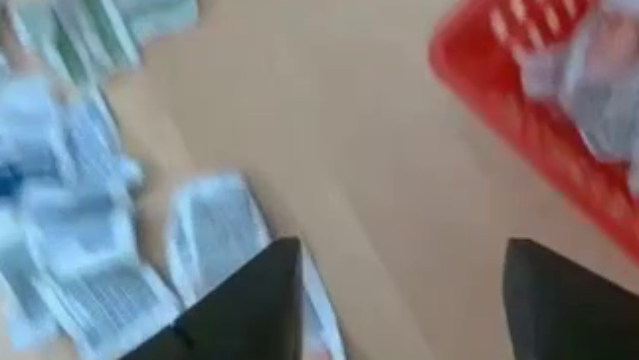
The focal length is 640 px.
> Looking at this photo, what's the depth of pixel (270, 303) in mm? No need to be exact. Format: JSON
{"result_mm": 79}
> Between pixel (521, 46) and pixel (418, 149), what's closest to the camera? Format: JSON
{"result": "pixel (521, 46)"}
> How far back from the lens is pixel (246, 293) in mm? No need to be exact. Format: JSON
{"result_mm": 81}
> How far from the camera would you say pixel (224, 125) is in mm? No need to be exact. Format: JSON
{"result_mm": 253}
> From where this photo was taken, how far away is pixel (157, 137) in mm? No need to be exact. Format: JSON
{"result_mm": 263}
> What depth would a depth sensor at the camera report for pixel (97, 56) in mm? No need to be exact. Format: JSON
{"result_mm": 271}
> Between pixel (418, 149) and pixel (521, 46), how far is it in mm? No need to be exact. Format: JSON
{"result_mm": 52}
